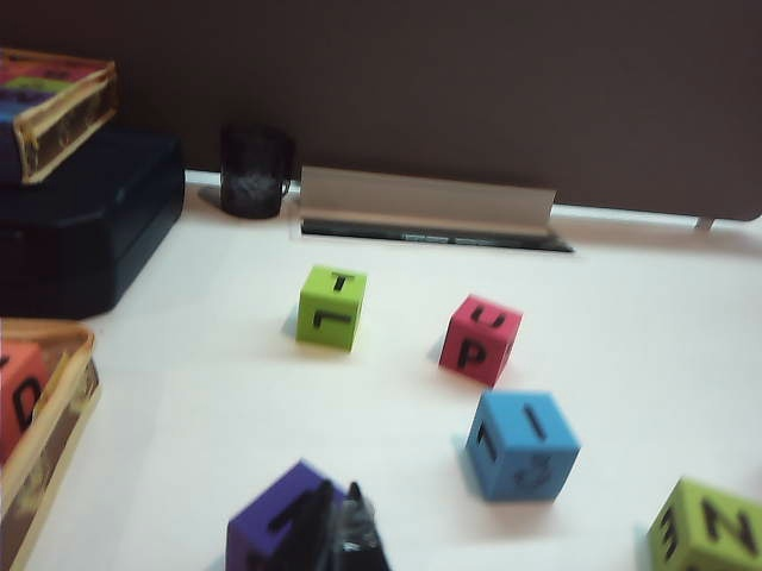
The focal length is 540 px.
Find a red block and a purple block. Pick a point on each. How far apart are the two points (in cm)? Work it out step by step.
Red block: pixel (482, 330), depth ≈ 43.6 cm
Purple block: pixel (257, 529), depth ≈ 25.1 cm
Gap in the image plane ≈ 15.6 cm
Depth gap = 43.6 − 25.1 = 18.5 cm
Total distance = √(gap in the image plane² + depth gap²) = √(15.6² + 18.5²) = 24.2 cm
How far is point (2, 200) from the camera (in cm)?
40.9
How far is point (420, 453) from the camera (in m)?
0.377
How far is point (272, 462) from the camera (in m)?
0.351
